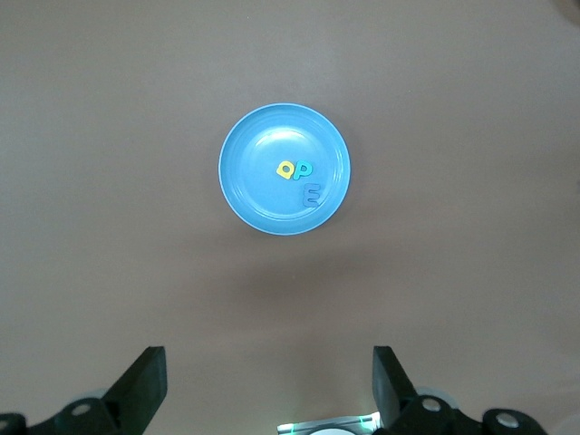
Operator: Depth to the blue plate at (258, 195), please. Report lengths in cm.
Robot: The distance between the lens and the blue plate at (258, 195) is 55.2 centimeters.
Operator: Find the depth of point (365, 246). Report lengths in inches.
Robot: Relative to the camera, point (365, 246) sits at a depth of 22.9 inches.
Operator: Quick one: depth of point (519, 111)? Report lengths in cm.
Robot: Point (519, 111) is at a depth of 53.5 centimeters.
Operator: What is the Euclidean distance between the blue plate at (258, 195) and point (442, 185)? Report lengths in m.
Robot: Point (442, 185) lies at a distance from the blue plate at (258, 195) of about 0.293 meters.
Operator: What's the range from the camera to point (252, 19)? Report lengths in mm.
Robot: In camera coordinates, point (252, 19) has a depth of 503 millimeters.
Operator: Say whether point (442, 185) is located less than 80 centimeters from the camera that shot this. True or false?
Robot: True.
